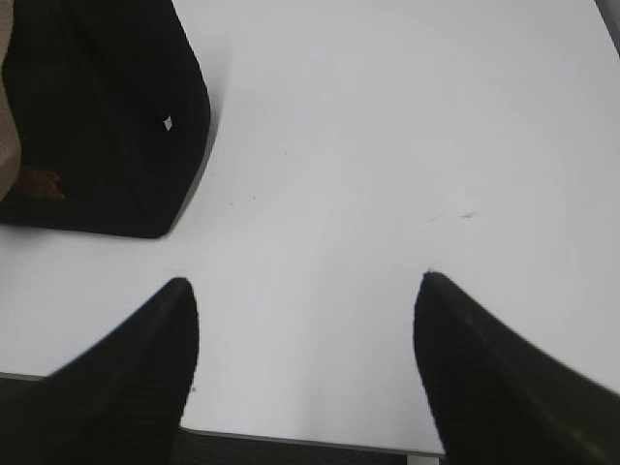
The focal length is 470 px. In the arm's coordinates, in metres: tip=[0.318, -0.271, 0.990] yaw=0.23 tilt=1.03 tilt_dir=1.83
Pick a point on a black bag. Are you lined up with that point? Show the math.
Black bag: at (107, 126)
Spot straight below the gripper: (322, 456)
Offset right in the picture ~ -0.130 m
Offset up in the picture ~ 0.175 m
Picture right, in the arm's axes = (cos(yaw), sin(yaw)) = (cos(0.23), sin(0.23)) = (0.974, 0.228)
Picture up, in the arm's axes = (-sin(yaw), cos(yaw)) = (-0.228, 0.974)
Move = offset right * picture right + offset up * picture up = -0.130 * (0.974, 0.228) + 0.175 * (-0.228, 0.974) = (-0.167, 0.141) m
New position = tip + move = (0.318, -0.271) + (-0.167, 0.141) = (0.151, -0.130) m
Length of the move = sqrt((-0.167)**2 + 0.141**2) = 0.219 m
Lined up (within 0.02 m)? 0.219 >= 0.02, so no
